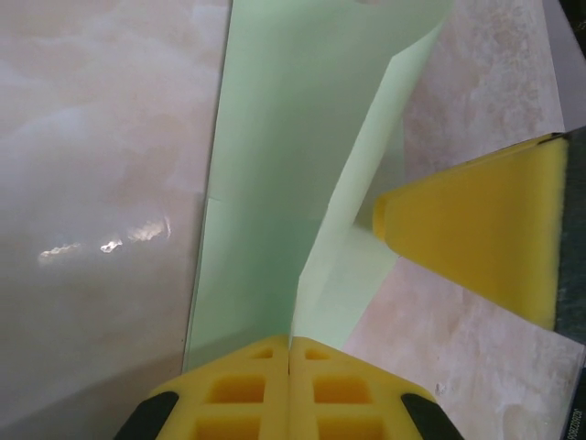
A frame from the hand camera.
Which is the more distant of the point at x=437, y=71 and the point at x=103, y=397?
the point at x=437, y=71
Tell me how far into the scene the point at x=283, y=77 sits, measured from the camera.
approx. 4.6 inches
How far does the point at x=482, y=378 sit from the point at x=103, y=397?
approx. 7.9 inches
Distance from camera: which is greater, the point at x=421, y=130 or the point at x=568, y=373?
the point at x=568, y=373
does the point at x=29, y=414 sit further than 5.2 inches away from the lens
no
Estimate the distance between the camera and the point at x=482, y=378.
approx. 7.9 inches
